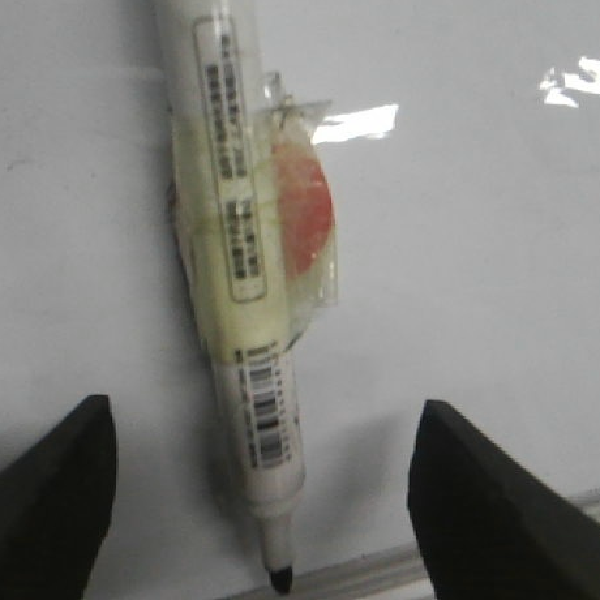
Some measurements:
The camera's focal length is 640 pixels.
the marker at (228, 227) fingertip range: 43 mm.
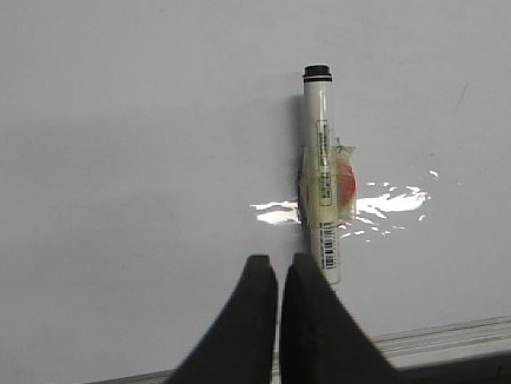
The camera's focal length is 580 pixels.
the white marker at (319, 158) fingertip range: 177 mm.
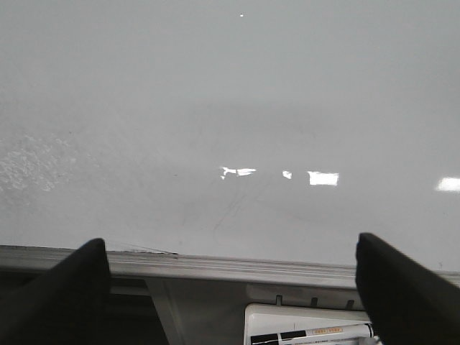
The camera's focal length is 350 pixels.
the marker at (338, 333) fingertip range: 349 mm.
